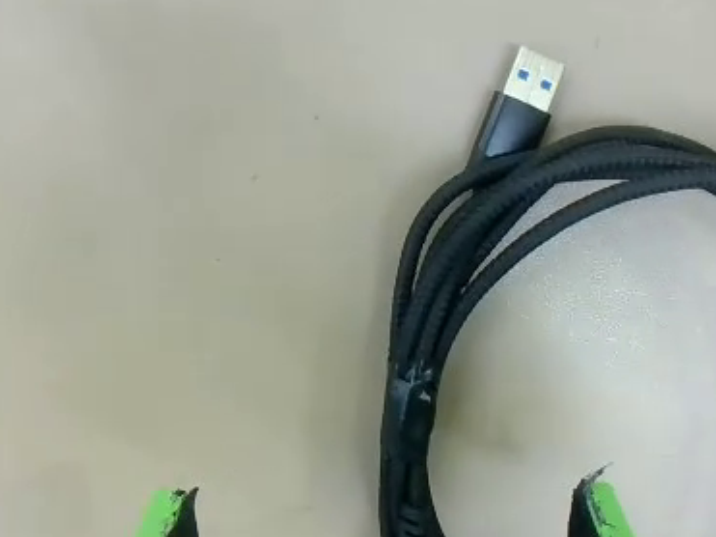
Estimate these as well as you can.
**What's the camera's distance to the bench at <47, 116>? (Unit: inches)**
6.5 in from the camera.

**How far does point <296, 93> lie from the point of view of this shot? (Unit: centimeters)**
Depth: 16.2 cm.

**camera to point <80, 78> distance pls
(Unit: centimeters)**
Somewhere near 16.3 cm.

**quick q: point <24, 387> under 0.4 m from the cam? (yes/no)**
Yes.

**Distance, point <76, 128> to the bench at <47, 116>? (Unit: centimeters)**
They're about 0.9 cm apart.

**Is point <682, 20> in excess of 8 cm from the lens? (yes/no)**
Yes.

